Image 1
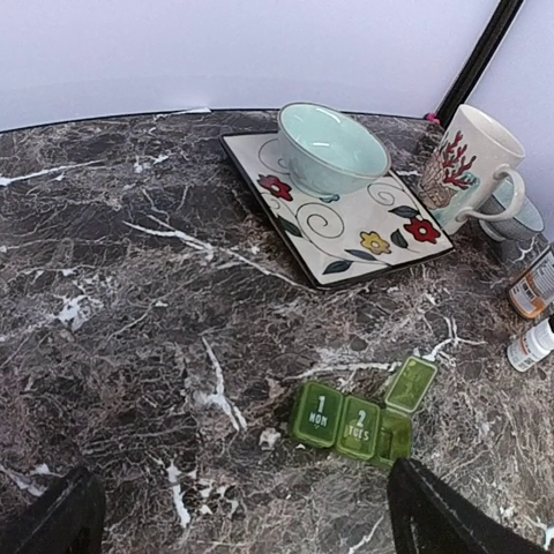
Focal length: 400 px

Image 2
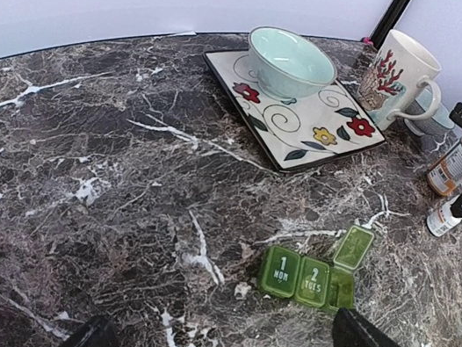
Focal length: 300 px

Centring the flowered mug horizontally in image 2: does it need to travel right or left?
left

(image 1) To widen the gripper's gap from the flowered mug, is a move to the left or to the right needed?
left

